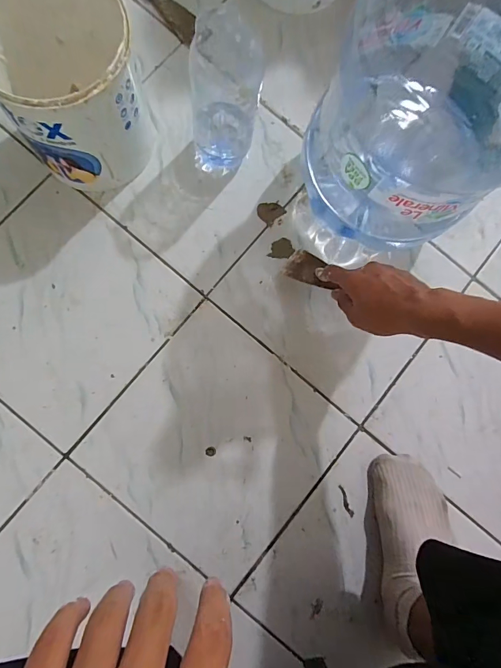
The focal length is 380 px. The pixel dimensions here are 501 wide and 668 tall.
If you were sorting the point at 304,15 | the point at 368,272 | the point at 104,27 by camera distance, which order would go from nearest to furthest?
the point at 368,272 → the point at 104,27 → the point at 304,15

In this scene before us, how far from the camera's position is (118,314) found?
1.814 ft

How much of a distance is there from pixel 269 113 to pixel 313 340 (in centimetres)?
37.7

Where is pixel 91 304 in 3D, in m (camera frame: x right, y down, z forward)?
(-0.235, -0.043, 0.550)

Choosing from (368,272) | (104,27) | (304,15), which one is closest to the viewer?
(368,272)

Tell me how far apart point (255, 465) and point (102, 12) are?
0.625m

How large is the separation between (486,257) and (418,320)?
1.152ft

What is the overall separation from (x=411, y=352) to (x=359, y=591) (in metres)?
0.351

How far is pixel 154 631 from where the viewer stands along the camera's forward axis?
169 mm

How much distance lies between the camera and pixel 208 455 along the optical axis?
0.540 meters

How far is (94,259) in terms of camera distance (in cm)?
55.7

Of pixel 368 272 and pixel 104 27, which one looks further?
pixel 104 27

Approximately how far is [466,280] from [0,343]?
715 millimetres

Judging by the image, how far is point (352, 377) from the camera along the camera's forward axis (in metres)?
0.570

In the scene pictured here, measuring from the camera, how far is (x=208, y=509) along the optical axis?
530 mm

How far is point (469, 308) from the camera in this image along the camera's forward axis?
347 mm

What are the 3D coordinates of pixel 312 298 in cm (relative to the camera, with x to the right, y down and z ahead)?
(9.4, -5.3, 57.8)

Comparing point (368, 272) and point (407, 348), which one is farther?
point (407, 348)

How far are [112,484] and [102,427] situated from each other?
0.080m

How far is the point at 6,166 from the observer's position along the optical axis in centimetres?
56.7

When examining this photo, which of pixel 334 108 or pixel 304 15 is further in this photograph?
pixel 304 15

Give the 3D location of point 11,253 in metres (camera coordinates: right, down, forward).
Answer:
(-0.352, -0.118, 0.547)

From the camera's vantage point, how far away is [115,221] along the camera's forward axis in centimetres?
56.9
